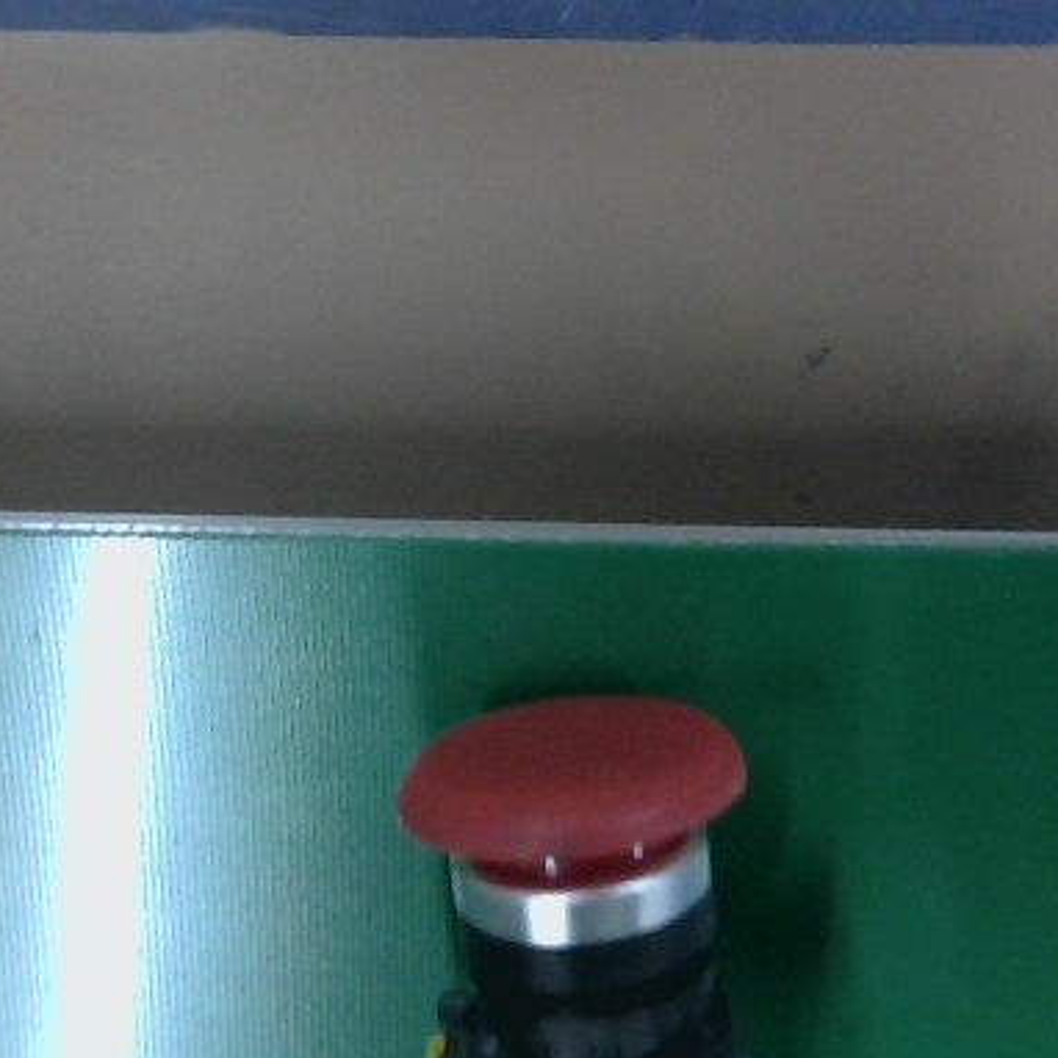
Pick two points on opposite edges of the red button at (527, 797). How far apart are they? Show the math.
Actual size ≈ 4.0 cm
Opposite edges: (404, 818), (742, 762)
Apparent size = √((742 − 404)² + (818 − 762)²) = 343 px
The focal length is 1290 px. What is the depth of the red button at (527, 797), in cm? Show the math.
Depth = focal length × actual size / apparent size = 1290 × 4.0 / 343 = 15.0 cm
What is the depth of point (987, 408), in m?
0.226
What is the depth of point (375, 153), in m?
0.220
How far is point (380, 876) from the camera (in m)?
0.169
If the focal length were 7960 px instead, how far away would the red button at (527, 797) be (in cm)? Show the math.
Depth = focal length × actual size / apparent size = 7960 × 4.0 / 343 = 92.8 cm
